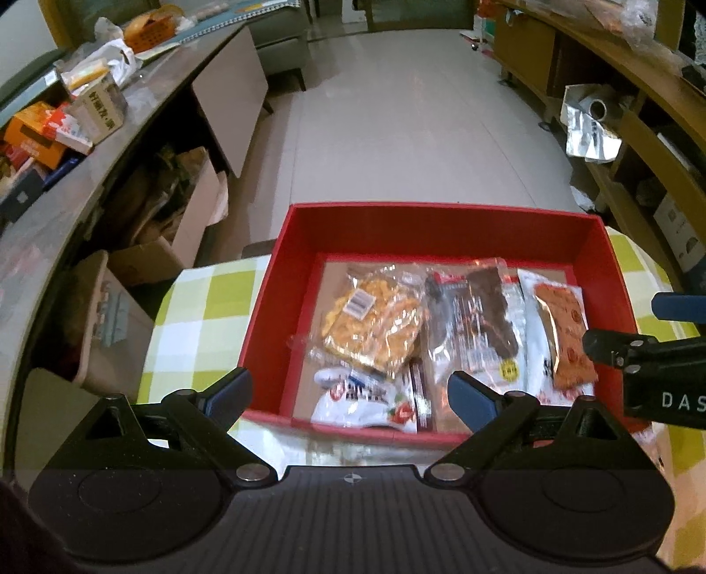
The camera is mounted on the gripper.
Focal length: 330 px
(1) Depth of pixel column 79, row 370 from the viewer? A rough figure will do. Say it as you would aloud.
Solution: Twenty-six centimetres
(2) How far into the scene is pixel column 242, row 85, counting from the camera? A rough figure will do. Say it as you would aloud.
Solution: Seventy-four centimetres
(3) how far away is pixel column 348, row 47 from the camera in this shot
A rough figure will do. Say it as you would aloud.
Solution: One hundred forty-four centimetres
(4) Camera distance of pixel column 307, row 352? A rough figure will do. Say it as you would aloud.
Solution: Twenty-five centimetres
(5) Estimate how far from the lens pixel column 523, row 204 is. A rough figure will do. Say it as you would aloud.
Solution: Sixty-seven centimetres
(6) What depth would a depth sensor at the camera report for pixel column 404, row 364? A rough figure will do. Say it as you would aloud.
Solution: Twenty-four centimetres
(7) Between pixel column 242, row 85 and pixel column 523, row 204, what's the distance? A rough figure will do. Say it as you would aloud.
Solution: Eighty centimetres
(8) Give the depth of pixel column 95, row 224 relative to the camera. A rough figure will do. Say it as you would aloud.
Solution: Twenty-nine centimetres
